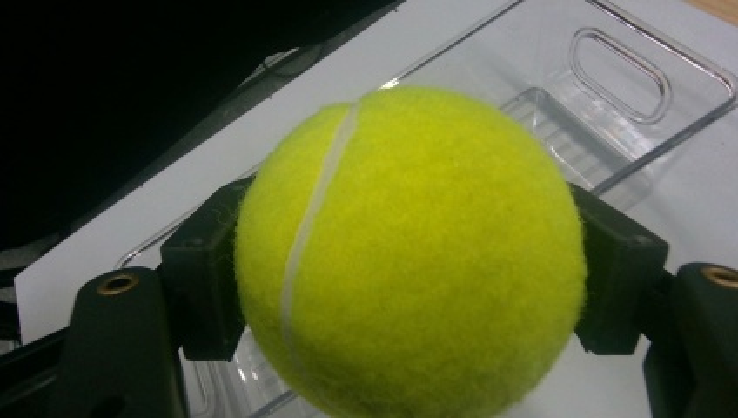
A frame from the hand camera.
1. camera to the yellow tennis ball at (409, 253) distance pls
Approximately 57 mm.
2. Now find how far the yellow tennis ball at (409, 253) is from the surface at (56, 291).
Approximately 339 mm.
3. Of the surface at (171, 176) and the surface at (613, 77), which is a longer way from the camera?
The surface at (171, 176).
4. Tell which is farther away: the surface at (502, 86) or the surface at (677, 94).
The surface at (502, 86).
